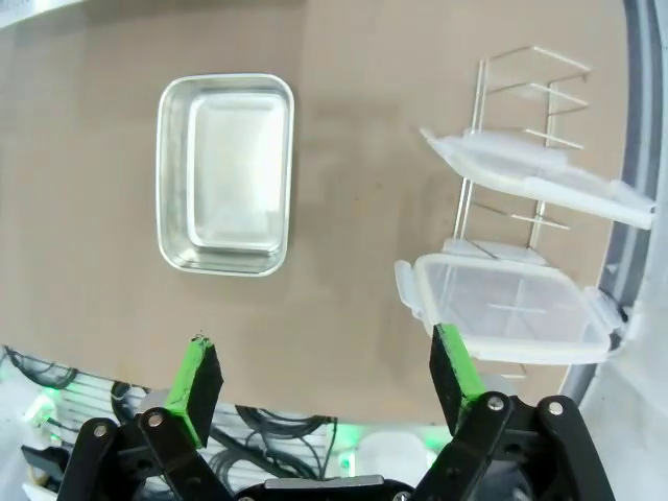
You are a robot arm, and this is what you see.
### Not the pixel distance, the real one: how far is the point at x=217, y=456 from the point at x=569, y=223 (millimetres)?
about 723 millimetres

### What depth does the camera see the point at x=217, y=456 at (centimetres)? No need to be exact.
about 67 centimetres

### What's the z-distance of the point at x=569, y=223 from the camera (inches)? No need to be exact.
about 15 inches

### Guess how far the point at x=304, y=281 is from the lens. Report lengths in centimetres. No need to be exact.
about 41 centimetres

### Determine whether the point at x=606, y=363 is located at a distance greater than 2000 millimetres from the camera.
no

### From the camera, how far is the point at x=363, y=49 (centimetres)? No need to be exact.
about 34 centimetres

